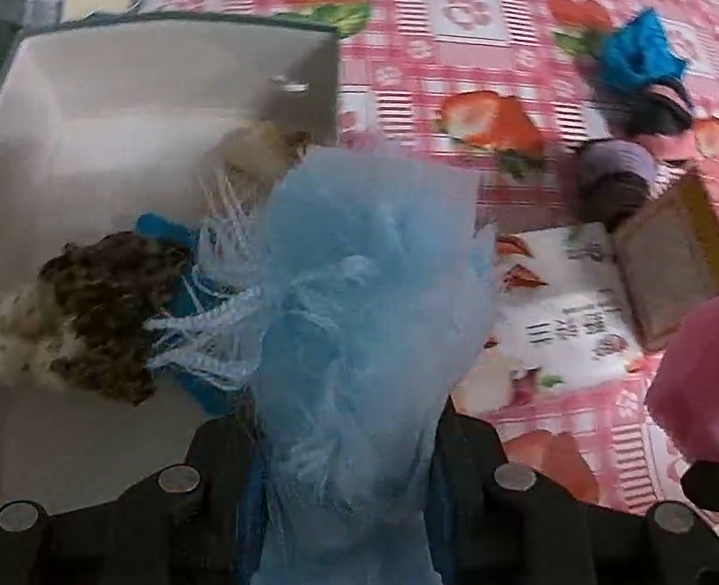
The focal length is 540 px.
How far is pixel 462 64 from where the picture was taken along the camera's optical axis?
15.57 inches

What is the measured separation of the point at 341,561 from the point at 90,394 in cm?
24.9

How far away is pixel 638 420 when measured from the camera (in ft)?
1.074

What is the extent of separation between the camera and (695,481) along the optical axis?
0.461 ft

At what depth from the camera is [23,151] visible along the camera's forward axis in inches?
11.23

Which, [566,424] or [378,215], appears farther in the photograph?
[566,424]

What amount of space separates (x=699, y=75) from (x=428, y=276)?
20.29 inches

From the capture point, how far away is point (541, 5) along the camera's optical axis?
1.399ft

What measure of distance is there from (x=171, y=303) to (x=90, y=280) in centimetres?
4.9

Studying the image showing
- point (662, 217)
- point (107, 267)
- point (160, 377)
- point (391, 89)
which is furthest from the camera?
point (391, 89)

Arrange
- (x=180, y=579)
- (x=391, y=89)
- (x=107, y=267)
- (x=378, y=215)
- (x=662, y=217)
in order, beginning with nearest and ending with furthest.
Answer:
(x=180, y=579), (x=378, y=215), (x=662, y=217), (x=107, y=267), (x=391, y=89)

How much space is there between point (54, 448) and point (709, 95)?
0.616m

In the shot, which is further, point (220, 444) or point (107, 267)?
point (107, 267)

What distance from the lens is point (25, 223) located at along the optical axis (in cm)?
29.9

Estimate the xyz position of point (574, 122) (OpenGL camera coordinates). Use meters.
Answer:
(0.172, 0.131, -0.391)

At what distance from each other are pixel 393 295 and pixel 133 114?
0.329 m

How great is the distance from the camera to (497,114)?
1.257 ft

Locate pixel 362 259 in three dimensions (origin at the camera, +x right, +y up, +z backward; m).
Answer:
(0.001, 0.005, -0.091)

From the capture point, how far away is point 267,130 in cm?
29.9

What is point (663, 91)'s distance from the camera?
1.128ft

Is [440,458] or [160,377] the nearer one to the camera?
[440,458]

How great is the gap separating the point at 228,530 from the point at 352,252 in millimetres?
49

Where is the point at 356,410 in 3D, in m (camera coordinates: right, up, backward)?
(0.000, -0.020, -0.091)
